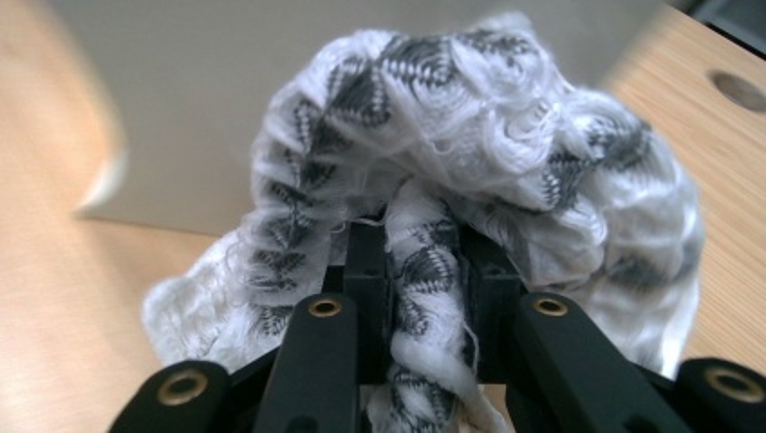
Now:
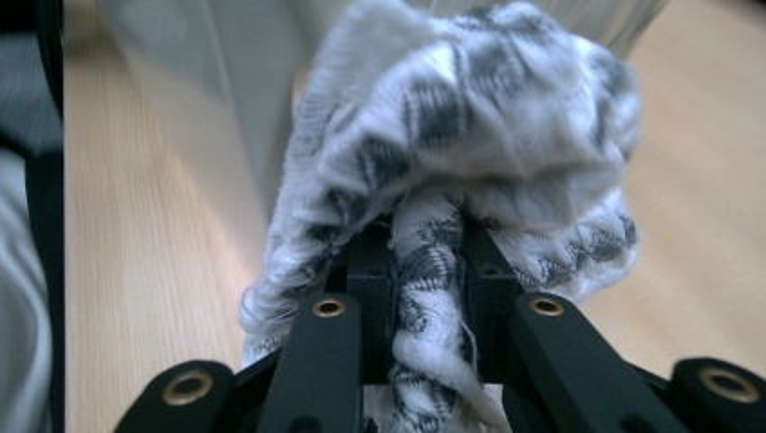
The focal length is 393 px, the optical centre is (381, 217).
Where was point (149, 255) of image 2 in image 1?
out of view
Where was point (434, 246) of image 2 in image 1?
moved
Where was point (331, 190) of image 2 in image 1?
moved
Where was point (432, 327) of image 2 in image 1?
moved
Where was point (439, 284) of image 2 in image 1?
moved
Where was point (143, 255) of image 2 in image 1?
out of view
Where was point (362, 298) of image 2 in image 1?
on the gripper
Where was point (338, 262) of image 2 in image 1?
moved
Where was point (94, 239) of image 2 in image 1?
out of view
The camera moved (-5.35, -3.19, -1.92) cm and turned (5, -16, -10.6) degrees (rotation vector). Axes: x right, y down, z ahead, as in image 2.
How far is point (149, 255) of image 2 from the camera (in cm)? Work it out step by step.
In image 1: out of view, so can't triangulate
Estimated depth ~ 17.7 cm
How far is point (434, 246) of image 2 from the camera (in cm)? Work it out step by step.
In image 1: it moved, so can't triangulate
Estimated depth ~ 8.4 cm
